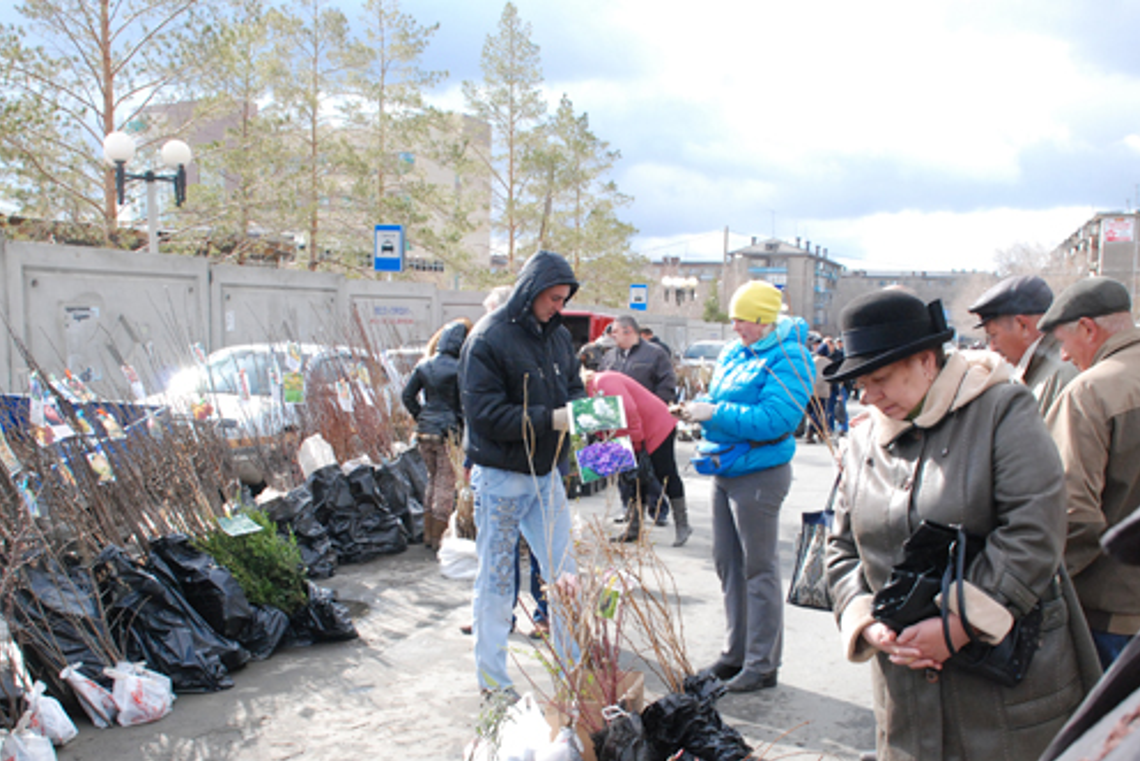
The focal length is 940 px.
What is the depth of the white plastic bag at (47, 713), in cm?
401.2
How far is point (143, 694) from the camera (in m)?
4.355
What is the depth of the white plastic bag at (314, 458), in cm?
756.2
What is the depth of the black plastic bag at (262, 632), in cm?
526.2
